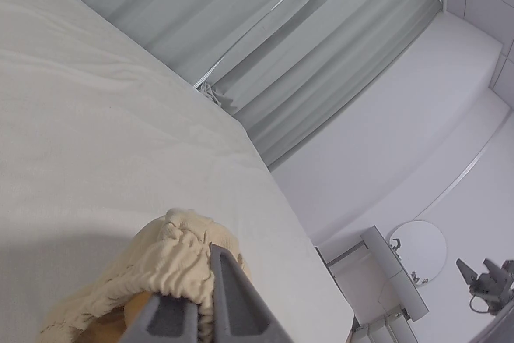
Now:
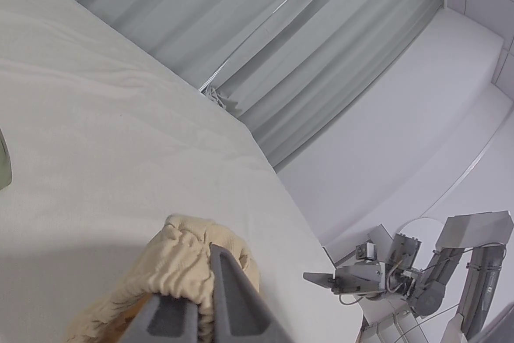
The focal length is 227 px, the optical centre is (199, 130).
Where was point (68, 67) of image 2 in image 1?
[59, 57]
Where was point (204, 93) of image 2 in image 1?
[199, 90]
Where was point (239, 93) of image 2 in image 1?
[234, 90]
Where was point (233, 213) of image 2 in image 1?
[223, 209]
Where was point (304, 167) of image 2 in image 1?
[298, 167]
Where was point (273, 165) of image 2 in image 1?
[267, 163]
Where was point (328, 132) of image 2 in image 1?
[323, 132]
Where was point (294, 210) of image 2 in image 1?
[287, 208]
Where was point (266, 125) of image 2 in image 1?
[261, 123]
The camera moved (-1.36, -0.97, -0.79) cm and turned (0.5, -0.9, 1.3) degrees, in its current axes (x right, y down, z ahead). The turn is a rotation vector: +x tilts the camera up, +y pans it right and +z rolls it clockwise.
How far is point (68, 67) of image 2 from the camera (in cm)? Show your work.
In image 1: (59, 57)
Lens distortion: too large to triangulate
Estimated depth ≈ 47.4 cm
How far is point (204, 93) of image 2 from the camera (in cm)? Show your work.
In image 1: (199, 90)
Lens distortion: small
With the camera's turn undone = (199, 90) rotated by (-0.5, 0.9, -1.3) degrees = (202, 92)
Disparity in x = 202 - 204 = -2 px, too small to triangulate
Estimated depth ≈ 146.9 cm
